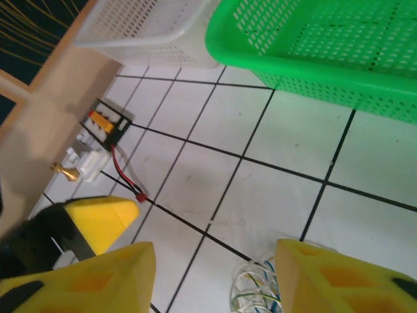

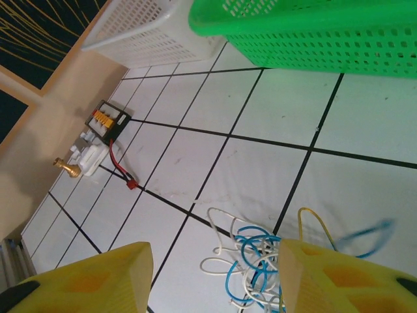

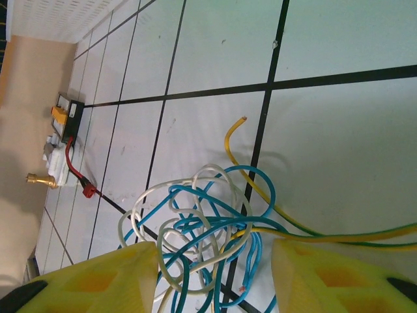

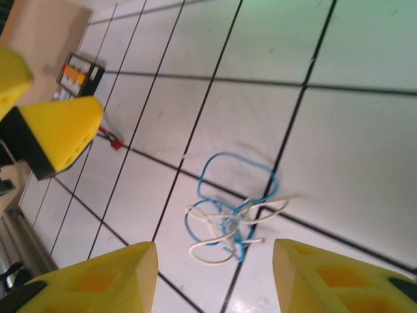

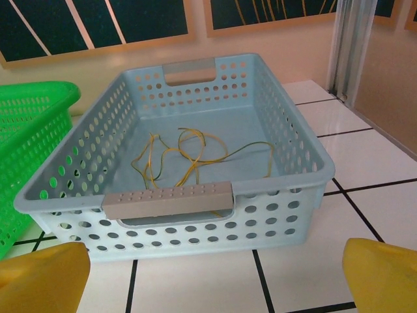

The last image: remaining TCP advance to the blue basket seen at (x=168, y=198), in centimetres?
5.8 centimetres or so.
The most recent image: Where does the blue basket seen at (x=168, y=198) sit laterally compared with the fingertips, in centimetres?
About 2.6 centimetres to the left, I think.
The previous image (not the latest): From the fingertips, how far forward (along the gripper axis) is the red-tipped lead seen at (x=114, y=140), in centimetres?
Around 24.7 centimetres forward.
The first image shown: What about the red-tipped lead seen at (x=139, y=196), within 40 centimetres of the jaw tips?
yep
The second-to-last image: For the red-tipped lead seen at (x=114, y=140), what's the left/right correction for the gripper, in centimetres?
Roughly 12.7 centimetres to the left.
